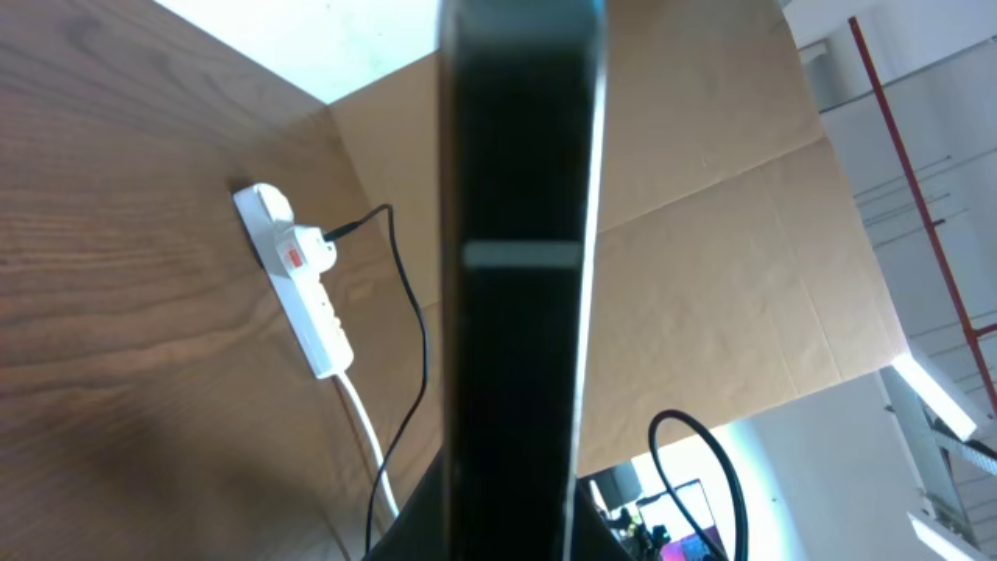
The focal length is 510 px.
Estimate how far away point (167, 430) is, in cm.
31.6
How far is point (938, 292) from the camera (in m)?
2.727
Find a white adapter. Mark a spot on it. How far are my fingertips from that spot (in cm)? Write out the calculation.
Where the fingertips would meet: pixel (497, 459), depth ≈ 9.5 cm
White adapter: pixel (296, 254), depth ≈ 48.6 cm
Ahead = object depth − fingertip depth = 48.6 − 9.5 = 39.1 cm
Right of the fingertips ≈ -19.7 cm
Down from the fingertips ≈ -5.9 cm
Total distance = √(ahead² + right² + down²) = √(39.1² + (-19.7)² + (-5.9)²) = 44.2 cm
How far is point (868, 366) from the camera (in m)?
0.856
